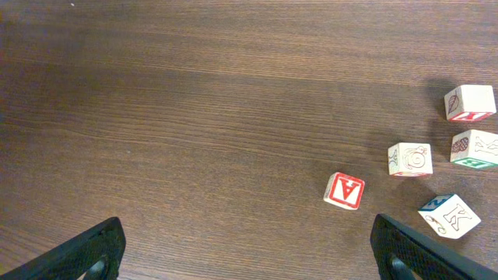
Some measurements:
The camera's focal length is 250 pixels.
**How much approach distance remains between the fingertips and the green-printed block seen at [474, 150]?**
15.4 cm

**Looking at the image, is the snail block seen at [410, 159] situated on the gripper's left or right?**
right

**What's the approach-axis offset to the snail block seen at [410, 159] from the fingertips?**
15.4 cm

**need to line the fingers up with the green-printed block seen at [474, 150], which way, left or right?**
right

